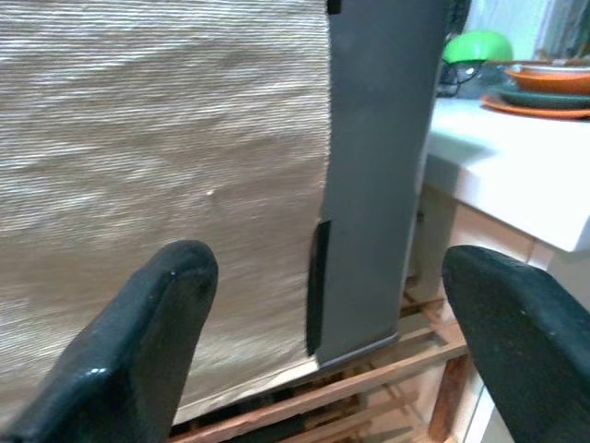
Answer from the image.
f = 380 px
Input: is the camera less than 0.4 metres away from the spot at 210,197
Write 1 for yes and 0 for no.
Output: 1
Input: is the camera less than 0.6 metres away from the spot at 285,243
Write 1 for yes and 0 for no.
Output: 1
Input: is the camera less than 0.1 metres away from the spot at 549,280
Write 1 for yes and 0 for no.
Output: 1
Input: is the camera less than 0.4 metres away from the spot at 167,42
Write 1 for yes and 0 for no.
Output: 1
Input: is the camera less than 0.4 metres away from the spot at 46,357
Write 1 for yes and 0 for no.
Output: 1
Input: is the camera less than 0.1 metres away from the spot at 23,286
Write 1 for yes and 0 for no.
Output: 0
